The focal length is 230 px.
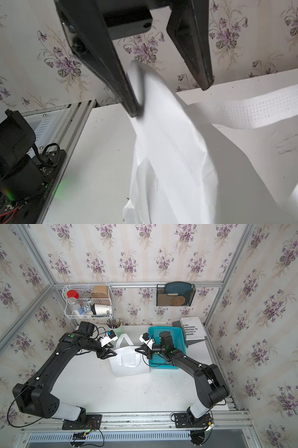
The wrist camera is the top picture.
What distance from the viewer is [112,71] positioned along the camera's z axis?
162mm

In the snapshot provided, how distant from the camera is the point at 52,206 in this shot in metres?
0.467

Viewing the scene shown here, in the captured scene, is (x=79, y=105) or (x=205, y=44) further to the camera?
(x=79, y=105)

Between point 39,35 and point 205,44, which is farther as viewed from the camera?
point 39,35

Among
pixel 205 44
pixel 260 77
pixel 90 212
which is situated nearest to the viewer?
pixel 205 44

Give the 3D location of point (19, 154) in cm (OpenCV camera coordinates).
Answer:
(-20.3, 6.7, 44.3)

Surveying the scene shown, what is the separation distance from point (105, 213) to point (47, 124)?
14.90 inches

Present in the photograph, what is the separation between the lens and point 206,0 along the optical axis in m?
0.179

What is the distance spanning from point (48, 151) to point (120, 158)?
18.0cm

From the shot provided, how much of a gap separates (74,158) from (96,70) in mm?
424

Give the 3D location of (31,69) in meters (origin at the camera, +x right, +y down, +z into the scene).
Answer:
(-0.305, -0.103, 0.743)

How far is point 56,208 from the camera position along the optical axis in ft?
1.509

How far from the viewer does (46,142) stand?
64.4cm

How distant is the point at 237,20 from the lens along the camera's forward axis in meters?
0.610

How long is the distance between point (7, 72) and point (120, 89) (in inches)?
27.00

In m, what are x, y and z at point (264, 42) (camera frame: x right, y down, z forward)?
(0.331, -0.187, 0.626)

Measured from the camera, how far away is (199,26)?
0.182 metres

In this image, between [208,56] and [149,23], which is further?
[149,23]

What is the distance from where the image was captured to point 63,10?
0.506ft

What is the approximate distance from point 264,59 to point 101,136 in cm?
49.7

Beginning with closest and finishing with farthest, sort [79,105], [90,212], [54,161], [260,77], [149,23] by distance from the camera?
1. [149,23]
2. [90,212]
3. [54,161]
4. [260,77]
5. [79,105]

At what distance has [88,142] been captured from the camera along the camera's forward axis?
600 mm

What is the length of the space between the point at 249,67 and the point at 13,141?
58.6cm
